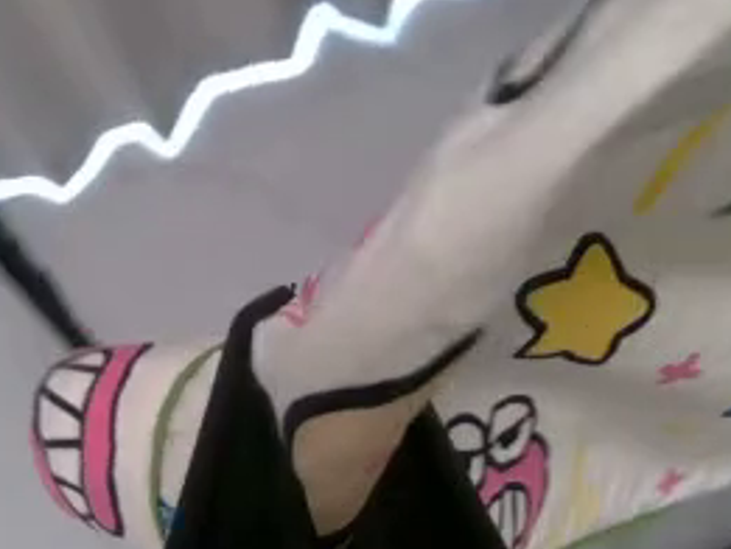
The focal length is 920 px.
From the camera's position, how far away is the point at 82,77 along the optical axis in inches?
50.84

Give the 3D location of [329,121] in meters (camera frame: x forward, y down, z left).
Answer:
(1.385, -0.225, 0.060)

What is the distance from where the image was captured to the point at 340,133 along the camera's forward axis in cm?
137.4

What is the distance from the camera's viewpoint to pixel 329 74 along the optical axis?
4.689 ft

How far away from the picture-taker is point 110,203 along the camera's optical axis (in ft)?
4.41

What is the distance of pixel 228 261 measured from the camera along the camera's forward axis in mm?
1281

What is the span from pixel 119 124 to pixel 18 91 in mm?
174

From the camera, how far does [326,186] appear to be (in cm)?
133.0

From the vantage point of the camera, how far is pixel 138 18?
4.165ft

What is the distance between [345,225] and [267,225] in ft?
0.37

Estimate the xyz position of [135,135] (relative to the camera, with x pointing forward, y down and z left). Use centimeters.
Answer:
(138.9, -21.4, 35.7)

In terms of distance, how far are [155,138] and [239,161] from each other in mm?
144

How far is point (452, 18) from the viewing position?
4.808 ft

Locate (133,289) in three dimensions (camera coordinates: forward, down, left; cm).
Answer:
(126.7, 2.2, 33.3)

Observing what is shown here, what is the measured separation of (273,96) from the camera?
4.652 ft
